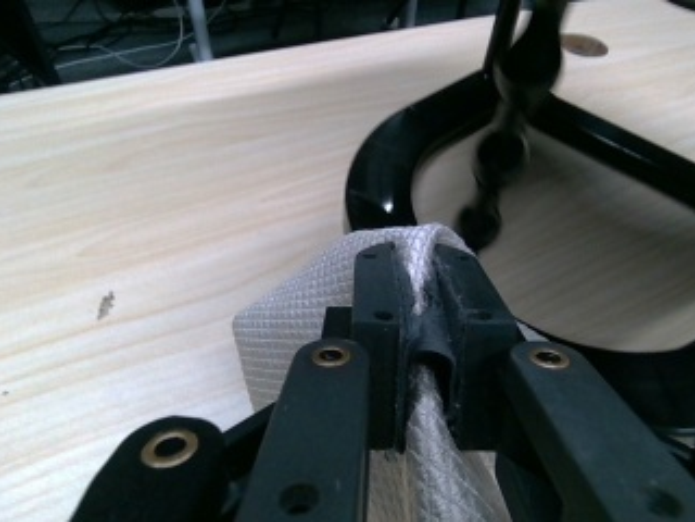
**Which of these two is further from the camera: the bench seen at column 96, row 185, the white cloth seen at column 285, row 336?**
bench

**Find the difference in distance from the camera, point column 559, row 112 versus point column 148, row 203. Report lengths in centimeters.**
5.4

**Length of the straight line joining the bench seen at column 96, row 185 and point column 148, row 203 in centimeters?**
3.7

